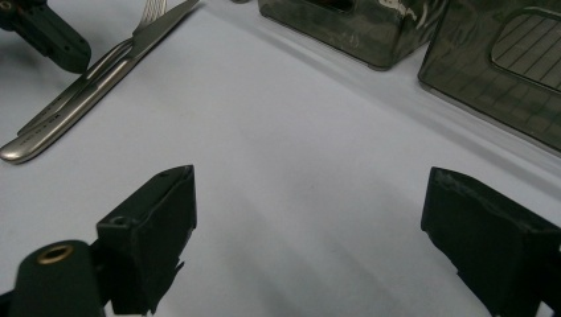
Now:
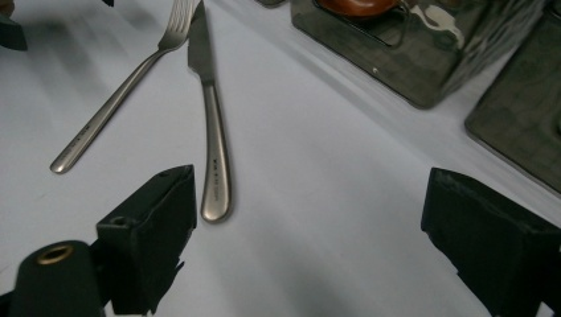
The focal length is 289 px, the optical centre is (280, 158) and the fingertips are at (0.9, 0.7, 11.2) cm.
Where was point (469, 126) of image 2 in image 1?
[422, 78]
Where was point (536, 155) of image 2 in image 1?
[481, 96]
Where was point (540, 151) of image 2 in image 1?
[484, 92]
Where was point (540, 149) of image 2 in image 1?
[484, 91]
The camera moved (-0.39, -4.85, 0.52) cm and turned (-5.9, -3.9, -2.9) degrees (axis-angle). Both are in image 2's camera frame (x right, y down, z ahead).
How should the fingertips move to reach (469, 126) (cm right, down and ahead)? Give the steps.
In image 1: (422, 78)
Lens distortion: small
Corrected for the turn = (422, 78) rotated by (5.9, 3.9, 2.9) degrees = (458, 50)
Parallax in y = 50 − 126 = -76 px
Pixels from centre = 50 − 158 = -108 px
Depth = (focal length × move down − pixels from centre × move ahead) ÷ parallax = (289 × (-4.85) − (-108) × 0.52) ÷ (-76) = (-1401.65 − (-56.16)) ÷ (-76) = -1345.49 ÷ (-76) = 17.7 cm
Right of the camera = (x − centre x) × depth ÷ focal length = (469 − 280) × 17.7 ÷ 289 = 11.6 cm
Down from the camera = (y − centre y) × depth ÷ focal length = (126 − 158) × 17.7 ÷ 289 = -2.0 cm
Offset = (right, down, depth) − fingertips = (11.6, -2.0, 17.7) − (0.9, 0.7, 11.2) = (10.7, -2.7, 6.5) cm
Between the fingers? no
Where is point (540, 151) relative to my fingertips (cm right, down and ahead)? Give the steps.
In image 1: (484, 92)
Lens distortion: small
Corrected for the turn = (484, 92) rotated by (5.9, 3.9, 2.9) degrees = (526, 67)
Parallax in y = 67 − 151 = -84 px
Pixels from centre = 67 − 158 = -91 px
Depth = (focal length × move down − pixels from centre × move ahead) ÷ parallax = (289 × (-4.85) − (-91) × 0.52) ÷ (-84) = (-1401.65 − (-47.32)) ÷ (-84) = -1354.33 ÷ (-84) = 16.1 cm
Right of the camera ≈ 14.7 cm
Down from the camera ≈ -0.4 cm
Offset = (right, down, depth) − fingertips = (14.7, -0.4, 16.1) − (0.9, 0.7, 11.2) = (13.8, -1.1, 4.9) cm
Between the fingers? no
